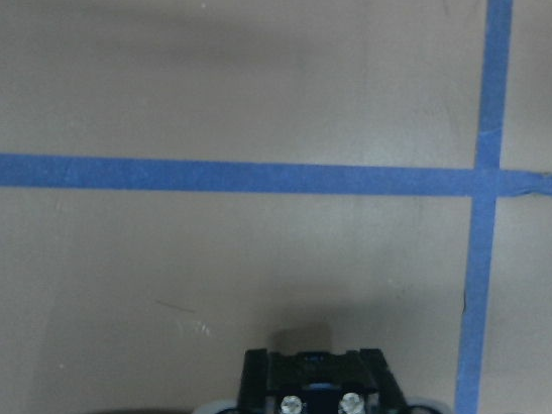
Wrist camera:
[request] depth of point (45, 65)
Report lengths in mm.
[reply] The camera is 143 millimeters from point (45, 65).
[request] depth of point (297, 380)
Report lengths in mm.
[reply] The camera is 125 millimeters from point (297, 380).
[request] depth of point (436, 91)
Report lengths in mm.
[reply] The camera is 166 millimeters from point (436, 91).
[request] depth of point (150, 61)
Report lengths in mm.
[reply] The camera is 149 millimeters from point (150, 61).
[request] depth of point (104, 347)
Report lengths in mm.
[reply] The camera is 154 millimeters from point (104, 347).
